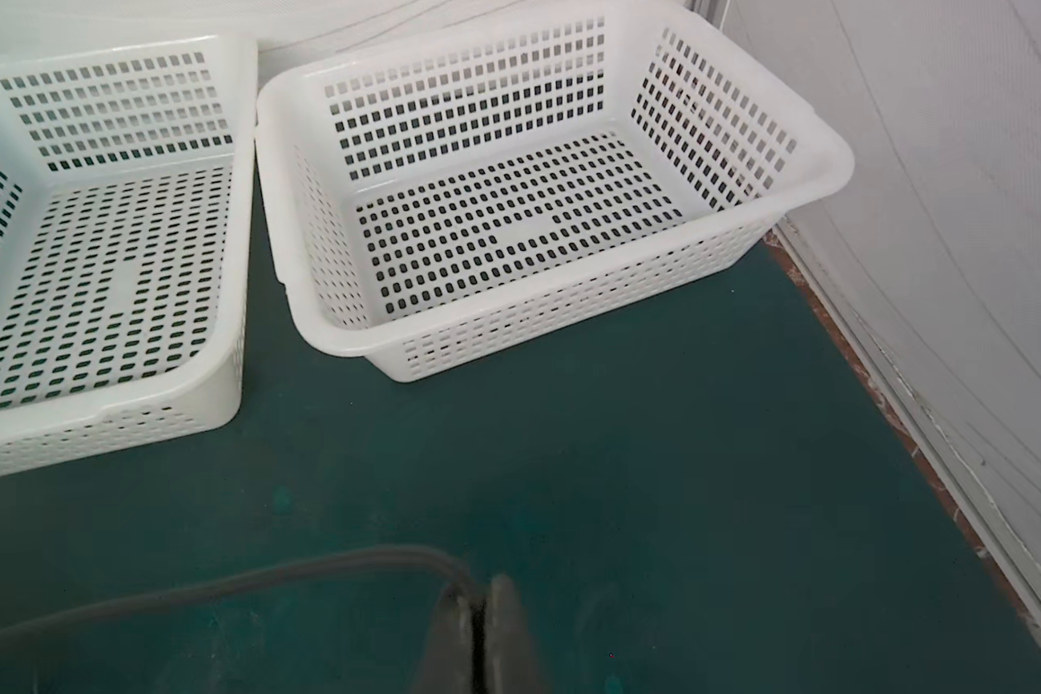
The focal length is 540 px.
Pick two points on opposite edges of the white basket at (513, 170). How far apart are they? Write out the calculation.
True size: about 34.6 cm
Opposite edges: (274, 253), (771, 74)
Size in pixels = sqrt((771 - 274)^2 + (253 - 74)^2) = 528 px
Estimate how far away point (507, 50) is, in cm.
45.5
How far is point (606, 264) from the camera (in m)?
0.29
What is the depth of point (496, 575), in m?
0.30
